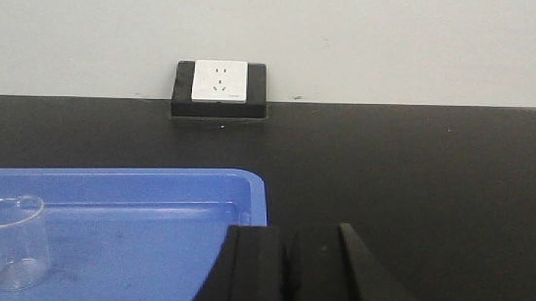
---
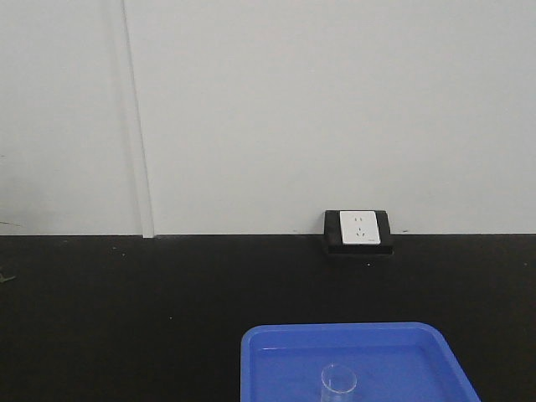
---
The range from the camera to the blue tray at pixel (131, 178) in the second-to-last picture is 499 mm.
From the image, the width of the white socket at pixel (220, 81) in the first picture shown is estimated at 88 mm.
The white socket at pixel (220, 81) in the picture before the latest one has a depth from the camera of 781 mm.
